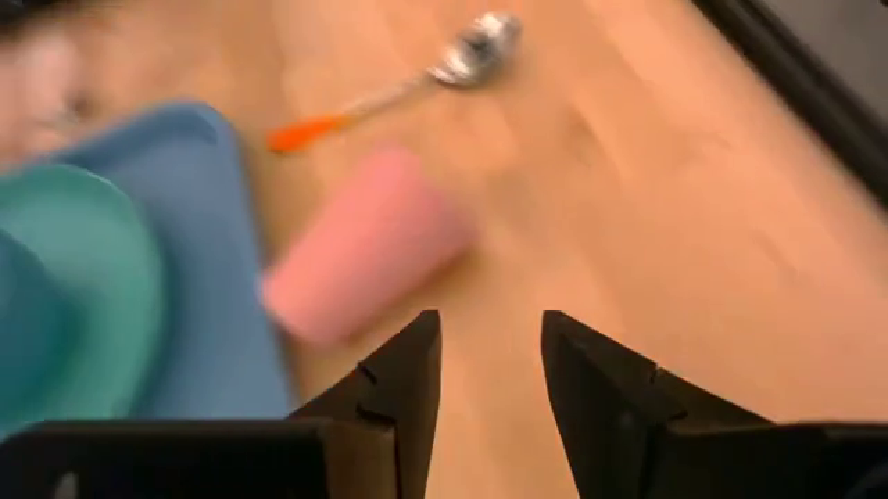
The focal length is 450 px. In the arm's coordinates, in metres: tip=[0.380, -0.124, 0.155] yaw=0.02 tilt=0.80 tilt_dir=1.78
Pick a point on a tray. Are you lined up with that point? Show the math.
Tray: pixel (168, 154)
Going straight down, the gripper lands at: (519, 396)
Error right in the picture ≈ -0.259 m
Error up in the picture ≈ 0.184 m
Picture right, in the arm's axes = (cos(yaw), sin(yaw)) = (cos(0.02), sin(0.02)) = (1.000, 0.020)
Picture up, in the arm's axes = (-sin(yaw), cos(yaw)) = (-0.020, 1.000)
Move = error right * picture right + error up * picture up = -0.259 * (1.000, 0.020) + 0.184 * (-0.020, 1.000) = (-0.263, 0.179) m
Goal = tip + move = (0.380, -0.124) + (-0.263, 0.179) = (0.117, 0.055) m
Length of the move = sqrt((-0.263)^2 + 0.179^2) = 0.318 m
Lined up (within 0.02 m)? 0.318 >= 0.02, so no
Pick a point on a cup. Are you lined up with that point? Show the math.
Cup: pixel (390, 230)
Going straight down, the gripper lands at: (519, 396)
Error right in the picture ≈ -0.063 m
Error up in the picture ≈ 0.085 m
Picture right, in the arm's axes = (cos(yaw), sin(yaw)) = (cos(0.02), sin(0.02)) = (1.000, 0.020)
Picture up, in the arm's axes = (-sin(yaw), cos(yaw)) = (-0.020, 1.000)
Move = error right * picture right + error up * picture up = -0.063 * (1.000, 0.020) + 0.085 * (-0.020, 1.000) = (-0.065, 0.084) m
Goal = tip + move = (0.380, -0.124) + (-0.065, 0.084) = (0.315, -0.040) m
Length of the move = sqrt((-0.065)^2 + 0.084^2) = 0.106 m
Lined up (within 0.02 m)? 0.106 >= 0.02, so no
